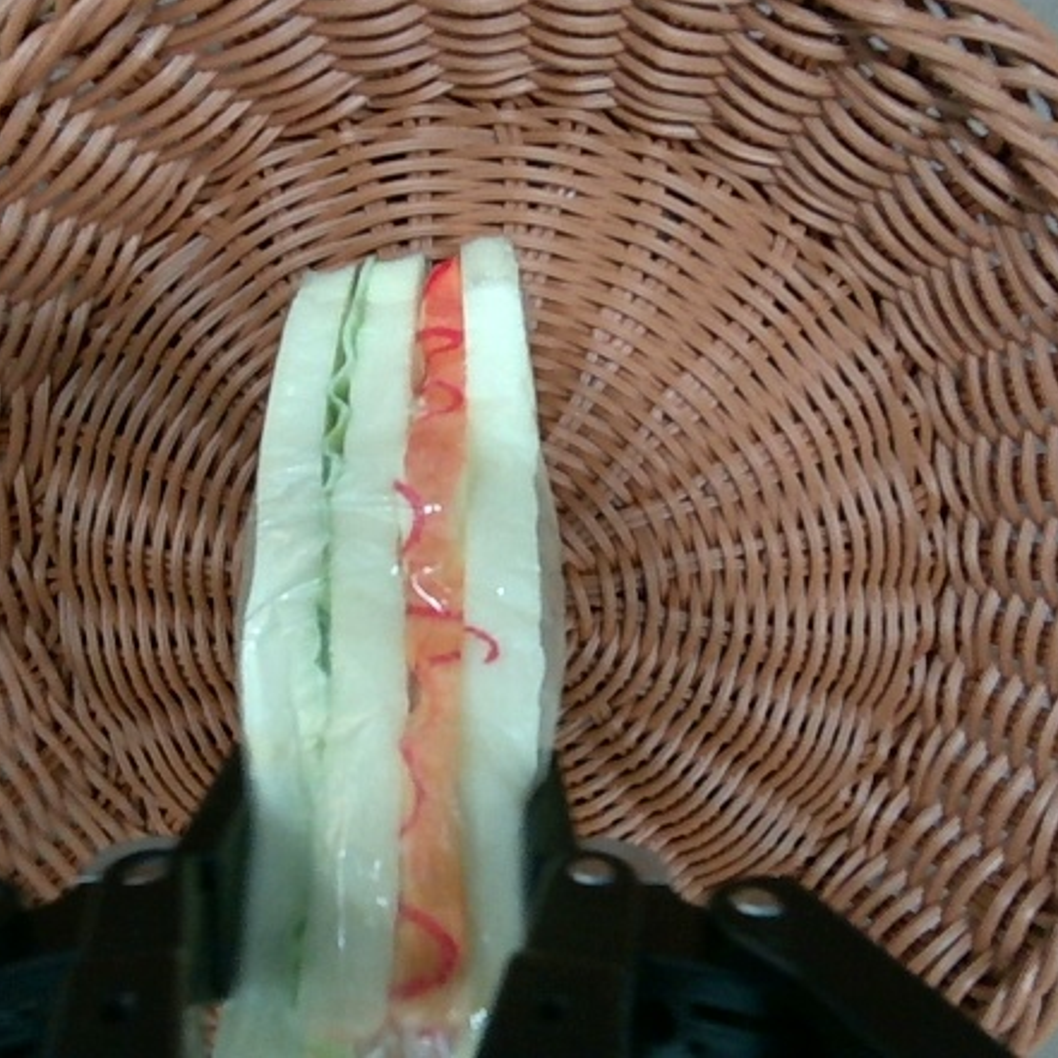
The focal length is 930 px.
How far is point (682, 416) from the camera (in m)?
0.211
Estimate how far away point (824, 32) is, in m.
0.162
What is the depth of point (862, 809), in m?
0.226
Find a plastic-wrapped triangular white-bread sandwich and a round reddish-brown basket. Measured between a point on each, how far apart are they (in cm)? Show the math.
Plastic-wrapped triangular white-bread sandwich: at (399, 651), depth ≈ 14.9 cm
Round reddish-brown basket: at (879, 337), depth ≈ 20.6 cm
Offset across the image ≈ 11.9 cm
Depth offset = 20.6 − 14.9 = 5.7 cm
Distance = √(offset across the image² + depth offset²) = √(11.9² + 5.7²) = 13.2 cm
